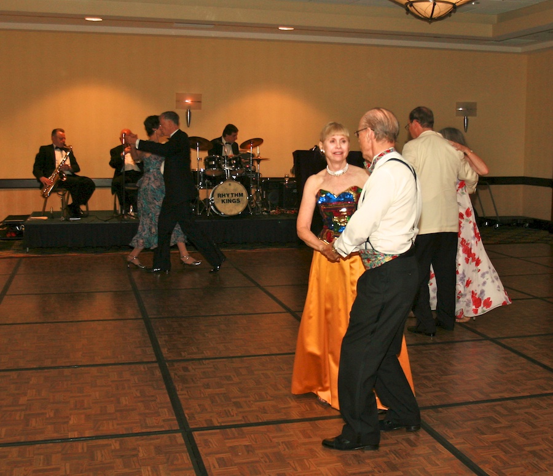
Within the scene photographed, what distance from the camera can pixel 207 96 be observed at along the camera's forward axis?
1064 centimetres

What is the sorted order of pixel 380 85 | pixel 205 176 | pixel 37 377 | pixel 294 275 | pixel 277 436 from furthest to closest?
pixel 380 85 → pixel 205 176 → pixel 294 275 → pixel 37 377 → pixel 277 436

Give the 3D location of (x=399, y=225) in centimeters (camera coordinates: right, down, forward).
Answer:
(49, -5, 270)

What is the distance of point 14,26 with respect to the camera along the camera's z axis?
955 cm

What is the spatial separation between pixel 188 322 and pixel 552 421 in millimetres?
2723

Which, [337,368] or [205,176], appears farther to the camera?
[205,176]

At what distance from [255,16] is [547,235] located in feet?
18.4

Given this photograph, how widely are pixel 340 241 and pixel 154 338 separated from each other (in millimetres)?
2317

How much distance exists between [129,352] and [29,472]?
1.64 m

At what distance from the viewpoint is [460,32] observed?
998cm

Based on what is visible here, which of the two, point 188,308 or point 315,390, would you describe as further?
point 188,308

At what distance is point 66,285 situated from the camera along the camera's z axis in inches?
252

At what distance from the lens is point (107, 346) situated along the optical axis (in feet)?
14.7

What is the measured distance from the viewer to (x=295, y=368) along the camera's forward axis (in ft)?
11.7

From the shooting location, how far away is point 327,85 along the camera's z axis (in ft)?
36.3

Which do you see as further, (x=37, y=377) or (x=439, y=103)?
(x=439, y=103)

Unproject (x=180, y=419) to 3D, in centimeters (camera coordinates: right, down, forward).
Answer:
(-47, 89, 329)

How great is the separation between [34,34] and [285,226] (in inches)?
186

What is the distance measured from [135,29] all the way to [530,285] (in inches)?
263

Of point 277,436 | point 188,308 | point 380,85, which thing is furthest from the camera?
point 380,85

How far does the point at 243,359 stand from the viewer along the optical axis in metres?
4.22

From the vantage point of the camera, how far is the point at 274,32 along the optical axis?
10164mm

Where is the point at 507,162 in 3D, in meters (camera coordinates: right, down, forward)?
(4.21, -1.37, 12.16)
